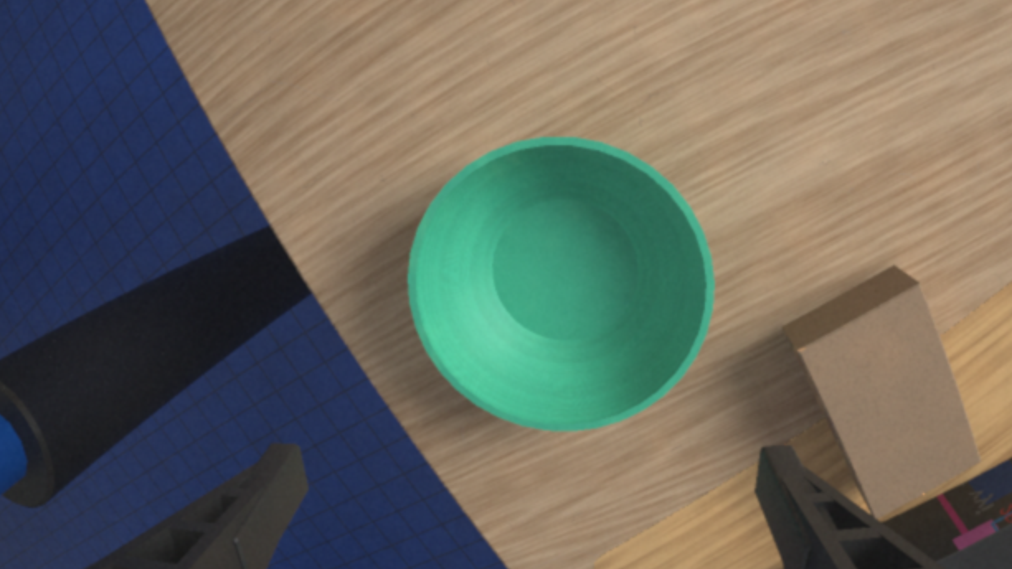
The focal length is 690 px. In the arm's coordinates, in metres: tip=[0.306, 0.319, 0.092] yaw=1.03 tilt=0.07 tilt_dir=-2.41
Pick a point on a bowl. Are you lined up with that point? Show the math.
Bowl: at (562, 284)
Where the gripper would land: (570, 286)
Error right in the image ~ -0.003 m
Error up in the image ~ 0.001 m
Image right, in the arm's axes = (cos(yaw), sin(yaw)) = (cos(1.03), sin(1.03)) = (0.515, 0.857)
Image up, in the arm's axes = (-sin(yaw), cos(yaw)) = (-0.857, 0.515)
Move = error right * image right + error up * image up = -0.003 * (0.515, 0.857) + 0.001 * (-0.857, 0.515) = (-0.002, -0.002) m
Goal = tip + move = (0.306, 0.319) + (-0.002, -0.002) = (0.304, 0.317) m
Distance to move = sqrt((-0.002)**2 + (-0.002)**2) = 0.003 m
Lined up (within 0.02 m)? 0.003 < 0.02, so yes
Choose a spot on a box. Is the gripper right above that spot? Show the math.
Box: at (885, 390)
Where the gripper would land: (570, 286)
Error right in the image ~ 0.125 m
Error up in the image ~ -0.033 m
Image right, in the arm's axes = (cos(yaw), sin(yaw)) = (cos(1.03), sin(1.03)) = (0.515, 0.857)
Image up, in the arm's axes = (-sin(yaw), cos(yaw)) = (-0.857, 0.515)
Move = error right * image right + error up * image up = 0.125 * (0.515, 0.857) + (-0.033) * (-0.857, 0.515) = (0.093, 0.090) m
Goal = tip + move = (0.306, 0.319) + (0.093, 0.090) = (0.399, 0.409) m
Distance to move = sqrt(0.093**2 + 0.090**2) = 0.129 m
Lined up (within 0.02 m)? 0.129 >= 0.02, so no
